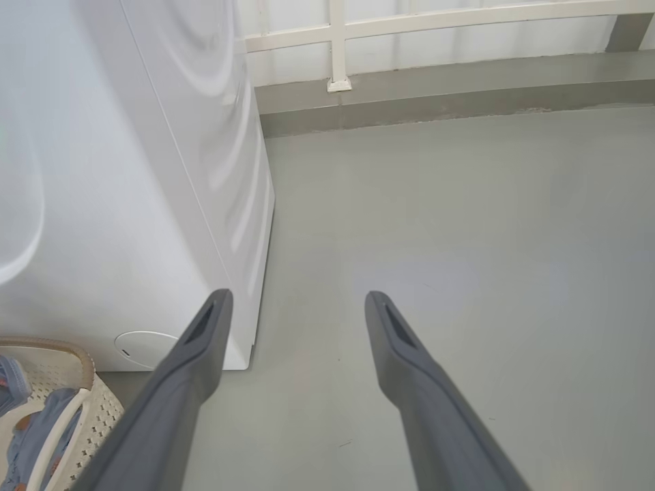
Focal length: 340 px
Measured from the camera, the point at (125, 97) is 7.8 inches away.
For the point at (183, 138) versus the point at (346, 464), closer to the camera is the point at (183, 138).
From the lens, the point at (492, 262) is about 22.8 inches away.
